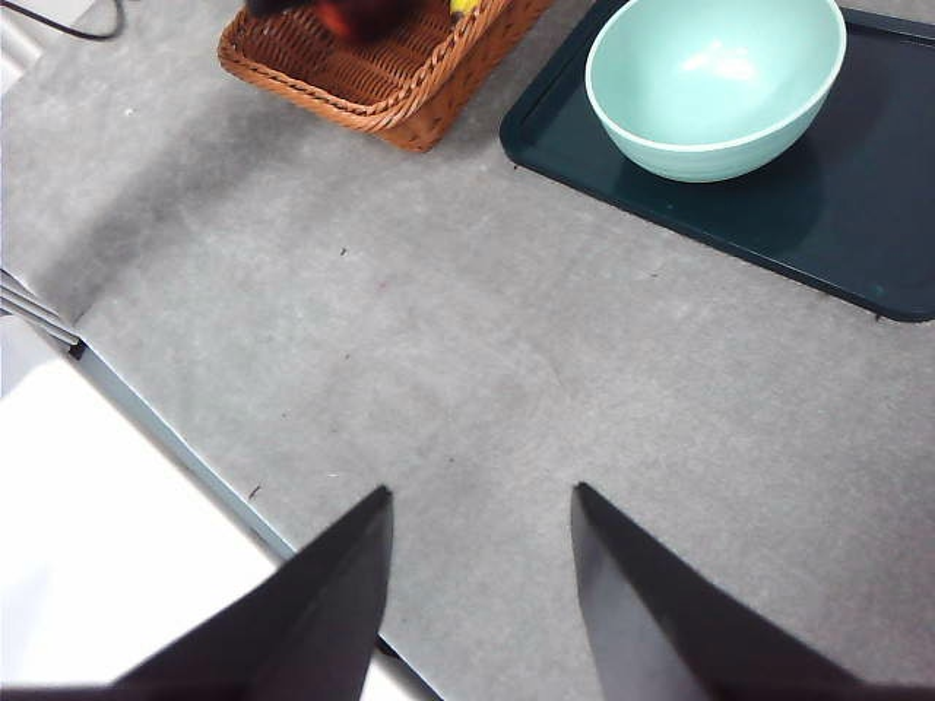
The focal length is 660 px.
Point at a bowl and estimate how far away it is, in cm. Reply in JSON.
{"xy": [703, 86], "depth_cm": 37.7}
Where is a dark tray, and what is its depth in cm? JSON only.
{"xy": [836, 215], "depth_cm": 32.4}
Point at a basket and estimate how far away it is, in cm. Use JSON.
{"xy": [287, 54], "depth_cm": 48.9}
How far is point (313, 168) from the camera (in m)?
0.469
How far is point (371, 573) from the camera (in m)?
0.104
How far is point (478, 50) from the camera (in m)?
0.413
